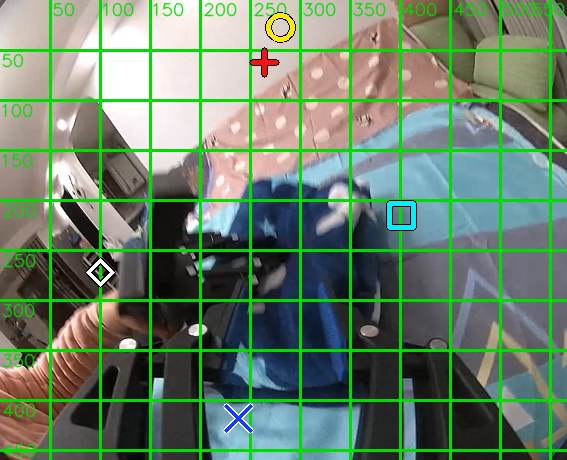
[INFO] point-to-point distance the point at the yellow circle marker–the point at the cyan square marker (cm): 134.4
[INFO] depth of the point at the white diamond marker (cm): 325.0
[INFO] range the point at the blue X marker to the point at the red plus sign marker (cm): 151.4
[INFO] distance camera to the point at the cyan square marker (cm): 29.5
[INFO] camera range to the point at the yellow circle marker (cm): 99.3
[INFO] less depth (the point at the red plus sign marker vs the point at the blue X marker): point at the blue X marker
